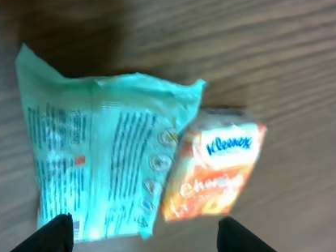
the orange pack near <215, 176> long side:
0.077m
the teal packet near <96, 153> distance from viewpoint:
0.124m
